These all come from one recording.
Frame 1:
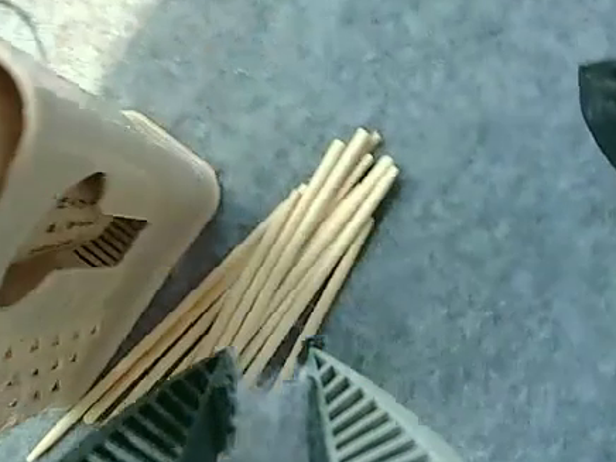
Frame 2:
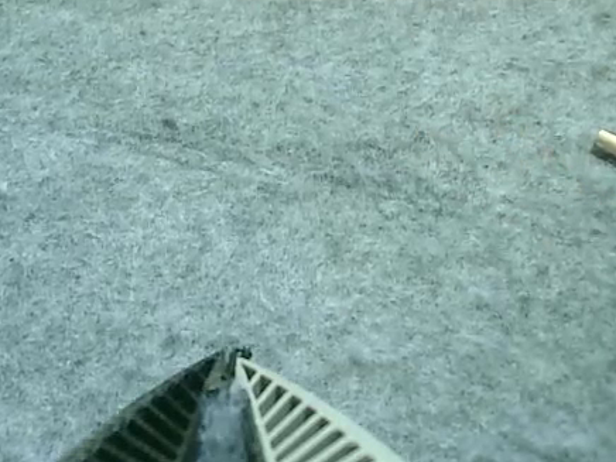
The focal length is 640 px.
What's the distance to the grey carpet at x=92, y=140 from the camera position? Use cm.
Approx. 22.1 centimetres.
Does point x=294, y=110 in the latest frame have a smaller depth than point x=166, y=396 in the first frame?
No.
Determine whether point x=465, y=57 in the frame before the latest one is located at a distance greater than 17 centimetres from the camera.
Yes.
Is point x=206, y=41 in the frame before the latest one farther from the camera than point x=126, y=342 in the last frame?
Yes.
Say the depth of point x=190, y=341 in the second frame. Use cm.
Approx. 17.9 centimetres.
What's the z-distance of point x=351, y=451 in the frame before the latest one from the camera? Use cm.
Approx. 9.8 centimetres.
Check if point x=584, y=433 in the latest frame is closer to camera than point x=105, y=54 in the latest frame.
Yes.
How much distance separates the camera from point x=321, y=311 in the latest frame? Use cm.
Approx. 18.2 centimetres.
